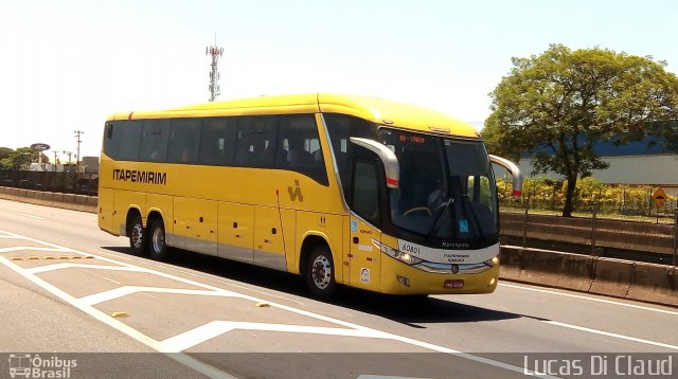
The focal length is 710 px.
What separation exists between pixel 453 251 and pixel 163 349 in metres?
4.74

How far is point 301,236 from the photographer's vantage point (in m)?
12.1

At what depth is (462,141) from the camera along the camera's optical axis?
11.3m

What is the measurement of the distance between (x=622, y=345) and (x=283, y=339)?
4.39 m

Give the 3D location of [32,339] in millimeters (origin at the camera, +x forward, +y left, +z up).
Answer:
(7820, 3385, -1655)

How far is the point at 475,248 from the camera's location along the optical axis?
10781 mm

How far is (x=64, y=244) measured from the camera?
18812mm

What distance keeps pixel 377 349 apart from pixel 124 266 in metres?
8.11

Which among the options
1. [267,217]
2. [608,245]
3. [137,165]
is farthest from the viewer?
[608,245]

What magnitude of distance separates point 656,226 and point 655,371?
68.3ft

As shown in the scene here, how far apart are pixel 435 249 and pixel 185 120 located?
24.0 feet

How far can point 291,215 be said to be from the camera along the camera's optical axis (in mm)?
12289

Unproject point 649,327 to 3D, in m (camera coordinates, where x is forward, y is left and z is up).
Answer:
(10.65, -4.67, -2.08)

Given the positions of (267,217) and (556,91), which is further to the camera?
(556,91)

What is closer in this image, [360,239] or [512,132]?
[360,239]

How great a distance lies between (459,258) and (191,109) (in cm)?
743

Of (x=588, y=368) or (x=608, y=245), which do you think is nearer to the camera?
(x=588, y=368)

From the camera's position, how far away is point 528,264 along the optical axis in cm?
1566

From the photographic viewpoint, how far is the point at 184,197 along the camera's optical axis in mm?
15367

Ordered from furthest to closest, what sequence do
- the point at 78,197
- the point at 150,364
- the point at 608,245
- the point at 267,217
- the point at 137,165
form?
the point at 78,197 > the point at 608,245 > the point at 137,165 > the point at 267,217 > the point at 150,364

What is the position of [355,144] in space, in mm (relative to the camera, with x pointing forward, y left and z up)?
(11031, -256, 701)

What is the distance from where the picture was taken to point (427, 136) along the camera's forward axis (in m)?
10.9

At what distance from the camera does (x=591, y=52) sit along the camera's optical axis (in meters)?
41.0
